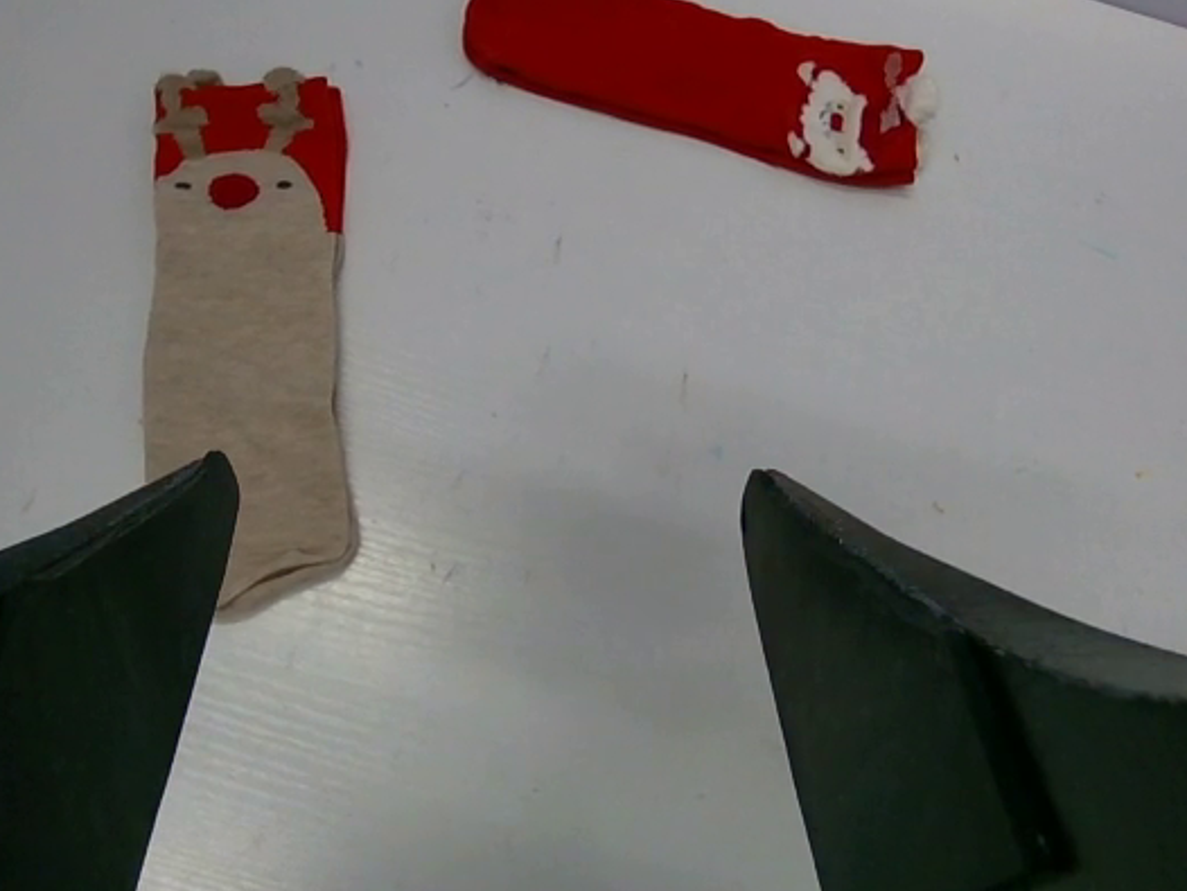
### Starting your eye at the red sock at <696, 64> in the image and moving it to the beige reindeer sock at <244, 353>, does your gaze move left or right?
left

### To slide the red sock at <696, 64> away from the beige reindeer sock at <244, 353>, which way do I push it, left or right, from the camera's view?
right

